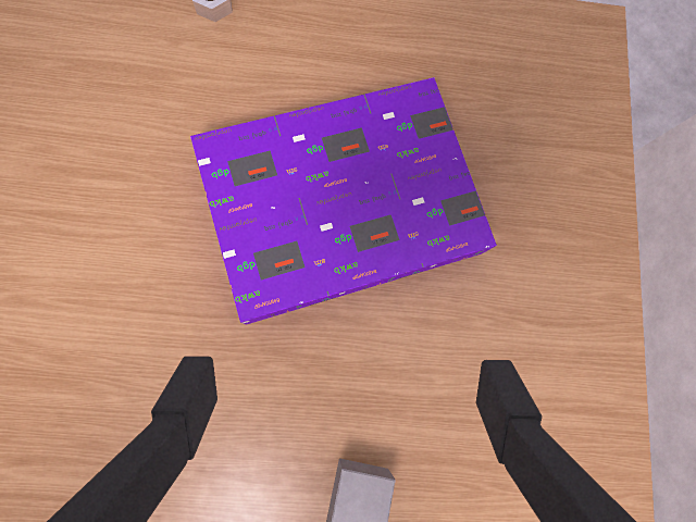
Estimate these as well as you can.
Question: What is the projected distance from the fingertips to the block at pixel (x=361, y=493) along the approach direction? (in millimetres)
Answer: about 120 millimetres

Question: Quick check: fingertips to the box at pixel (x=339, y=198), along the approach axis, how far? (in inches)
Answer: about 9.4 inches

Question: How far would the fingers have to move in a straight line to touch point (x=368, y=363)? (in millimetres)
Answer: about 237 millimetres

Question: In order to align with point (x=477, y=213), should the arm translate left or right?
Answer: right

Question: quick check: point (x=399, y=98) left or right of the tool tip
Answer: right

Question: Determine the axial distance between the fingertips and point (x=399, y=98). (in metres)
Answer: about 0.291 metres

